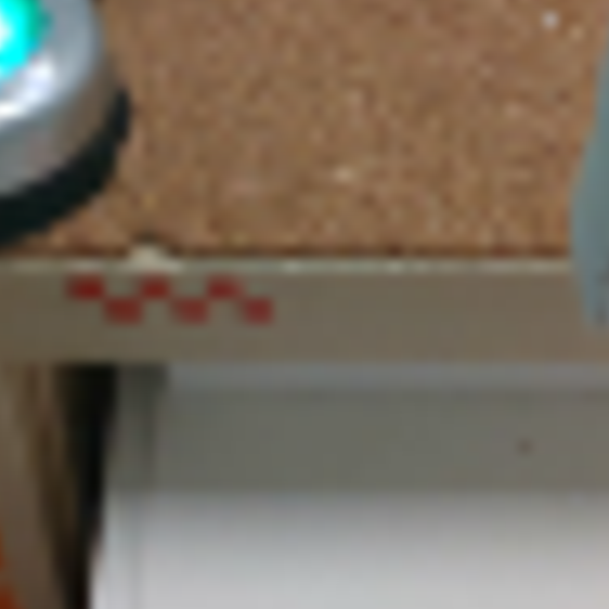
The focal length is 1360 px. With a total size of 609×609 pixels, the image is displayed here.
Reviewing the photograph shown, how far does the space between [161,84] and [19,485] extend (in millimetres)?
127

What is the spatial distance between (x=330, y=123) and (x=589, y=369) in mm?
134

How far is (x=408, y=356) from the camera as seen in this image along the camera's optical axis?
33.8 centimetres

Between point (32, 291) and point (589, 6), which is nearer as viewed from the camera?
point (32, 291)

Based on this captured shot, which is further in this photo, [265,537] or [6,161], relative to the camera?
[265,537]

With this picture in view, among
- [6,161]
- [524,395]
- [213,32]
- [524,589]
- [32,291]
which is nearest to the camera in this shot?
[6,161]

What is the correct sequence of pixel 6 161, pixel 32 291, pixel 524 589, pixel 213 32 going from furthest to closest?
pixel 524 589 → pixel 213 32 → pixel 32 291 → pixel 6 161

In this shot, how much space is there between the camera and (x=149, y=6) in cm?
36.1

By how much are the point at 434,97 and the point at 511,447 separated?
129 millimetres

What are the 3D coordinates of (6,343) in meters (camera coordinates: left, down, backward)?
(0.073, 0.009, -0.335)

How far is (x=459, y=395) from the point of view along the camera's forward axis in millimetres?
429

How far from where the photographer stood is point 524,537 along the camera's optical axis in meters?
0.41

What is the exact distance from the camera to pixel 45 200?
0.31 m

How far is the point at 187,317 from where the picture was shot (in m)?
0.33

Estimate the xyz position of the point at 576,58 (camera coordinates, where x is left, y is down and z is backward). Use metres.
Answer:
(-0.070, -0.064, -0.349)

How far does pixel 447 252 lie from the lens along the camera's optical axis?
12.39 inches

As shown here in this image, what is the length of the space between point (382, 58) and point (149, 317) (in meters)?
0.09

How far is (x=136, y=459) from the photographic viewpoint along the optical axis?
16.32 inches

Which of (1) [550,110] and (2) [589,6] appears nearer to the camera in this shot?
(1) [550,110]

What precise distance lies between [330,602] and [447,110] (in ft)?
0.48

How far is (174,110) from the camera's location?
33.7 centimetres

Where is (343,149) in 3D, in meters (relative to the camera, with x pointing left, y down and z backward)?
(-0.009, -0.038, -0.330)

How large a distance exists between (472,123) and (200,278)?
0.259 ft
